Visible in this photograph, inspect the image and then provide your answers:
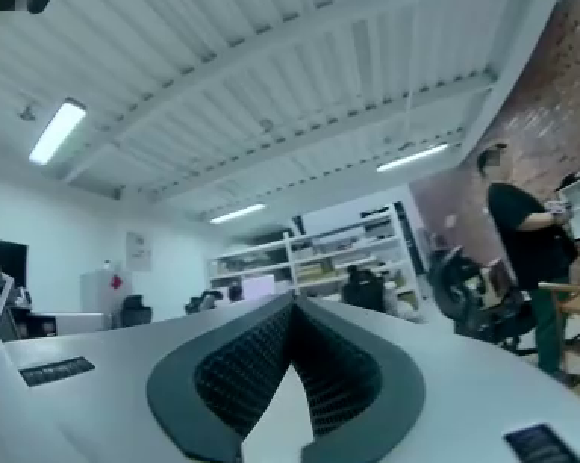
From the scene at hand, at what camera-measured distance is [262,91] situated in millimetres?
2916

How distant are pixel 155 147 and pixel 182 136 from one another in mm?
646

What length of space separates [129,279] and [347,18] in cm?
554.8

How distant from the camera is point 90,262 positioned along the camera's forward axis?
4102mm

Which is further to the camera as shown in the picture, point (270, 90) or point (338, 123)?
point (338, 123)

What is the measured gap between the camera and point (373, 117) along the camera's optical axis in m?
3.736

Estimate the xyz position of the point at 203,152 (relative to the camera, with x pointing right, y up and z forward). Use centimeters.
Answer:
(-175.7, 156.8, 424.3)

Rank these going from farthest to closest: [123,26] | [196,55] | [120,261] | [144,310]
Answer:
[120,261]
[144,310]
[196,55]
[123,26]

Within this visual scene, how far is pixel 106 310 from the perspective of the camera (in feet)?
11.438

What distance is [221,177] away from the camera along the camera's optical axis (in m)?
4.992

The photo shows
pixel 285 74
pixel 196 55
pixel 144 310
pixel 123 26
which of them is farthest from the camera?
pixel 144 310

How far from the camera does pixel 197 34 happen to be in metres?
1.803

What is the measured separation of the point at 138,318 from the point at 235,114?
12.819 feet

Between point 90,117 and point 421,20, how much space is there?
4.887m

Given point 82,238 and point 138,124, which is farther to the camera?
point 82,238

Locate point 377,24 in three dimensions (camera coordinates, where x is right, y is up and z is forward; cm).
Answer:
(109.6, 244.4, 197.6)

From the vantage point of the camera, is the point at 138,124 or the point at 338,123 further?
the point at 338,123

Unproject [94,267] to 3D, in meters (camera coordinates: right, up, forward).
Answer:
(-4.254, -0.940, 4.181)

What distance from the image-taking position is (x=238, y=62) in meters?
2.097

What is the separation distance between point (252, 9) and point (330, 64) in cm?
134.6

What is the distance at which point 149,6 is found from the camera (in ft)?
4.394

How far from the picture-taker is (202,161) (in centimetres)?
460.1

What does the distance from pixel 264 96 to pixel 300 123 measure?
103.8 cm
